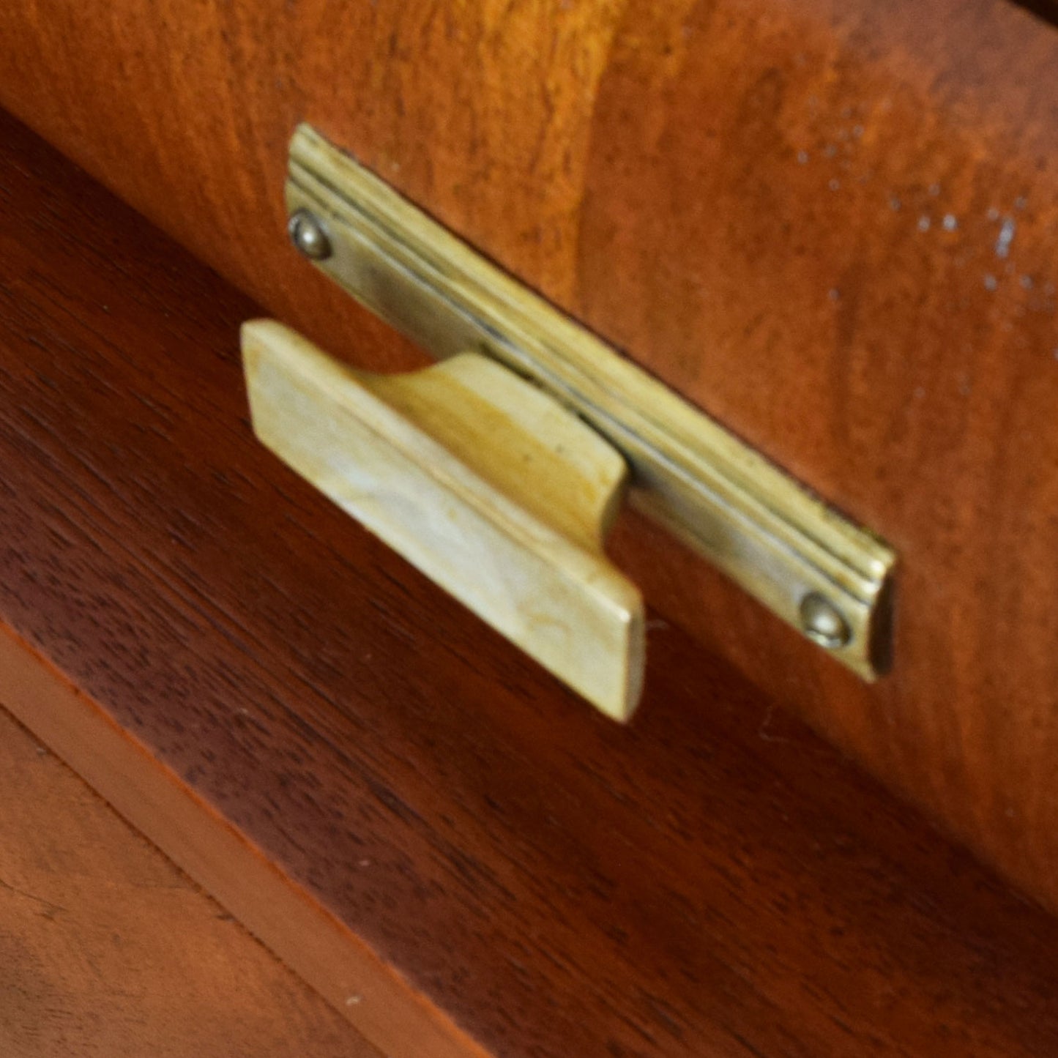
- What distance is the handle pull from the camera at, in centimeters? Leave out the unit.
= 27.4
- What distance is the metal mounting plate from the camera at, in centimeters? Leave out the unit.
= 28.2
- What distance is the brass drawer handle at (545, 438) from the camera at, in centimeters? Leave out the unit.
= 28.7
